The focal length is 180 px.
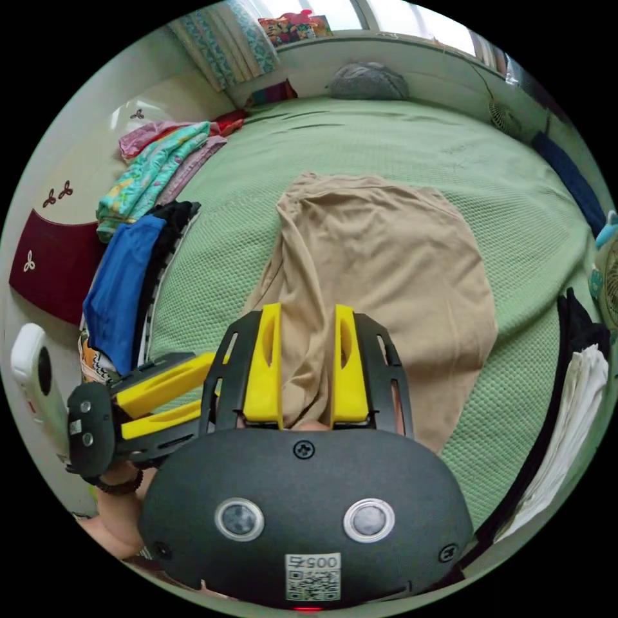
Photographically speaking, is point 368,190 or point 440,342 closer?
point 440,342

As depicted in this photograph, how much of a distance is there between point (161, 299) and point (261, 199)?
0.841ft

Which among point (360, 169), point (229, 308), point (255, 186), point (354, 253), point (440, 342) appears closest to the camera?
point (440, 342)

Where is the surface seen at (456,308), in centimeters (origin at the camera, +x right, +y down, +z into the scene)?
(14.5, -0.4, 14.4)

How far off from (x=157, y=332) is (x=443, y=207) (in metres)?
0.48

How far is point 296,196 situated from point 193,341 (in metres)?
0.25

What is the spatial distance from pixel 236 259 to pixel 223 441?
236 mm

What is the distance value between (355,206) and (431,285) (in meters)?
0.13

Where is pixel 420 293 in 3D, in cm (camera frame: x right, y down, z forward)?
(10.9, -1.9, 15.8)

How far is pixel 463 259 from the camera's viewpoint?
0.15 metres

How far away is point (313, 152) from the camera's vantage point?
300 millimetres

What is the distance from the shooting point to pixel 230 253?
0.24m

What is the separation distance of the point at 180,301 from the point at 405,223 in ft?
1.10

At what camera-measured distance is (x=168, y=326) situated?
24.0 cm

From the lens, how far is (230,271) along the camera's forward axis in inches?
9.16

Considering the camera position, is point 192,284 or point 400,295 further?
point 192,284

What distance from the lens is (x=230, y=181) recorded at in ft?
1.11

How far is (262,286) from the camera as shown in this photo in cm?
20.4

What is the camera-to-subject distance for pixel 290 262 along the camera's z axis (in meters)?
0.19

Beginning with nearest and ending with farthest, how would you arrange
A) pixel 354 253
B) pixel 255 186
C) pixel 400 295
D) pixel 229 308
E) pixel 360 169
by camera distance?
1. pixel 400 295
2. pixel 354 253
3. pixel 229 308
4. pixel 360 169
5. pixel 255 186

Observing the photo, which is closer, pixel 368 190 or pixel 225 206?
pixel 368 190

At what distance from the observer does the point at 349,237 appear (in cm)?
19.0

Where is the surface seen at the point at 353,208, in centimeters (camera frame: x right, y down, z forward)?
(5.1, -12.7, 19.5)
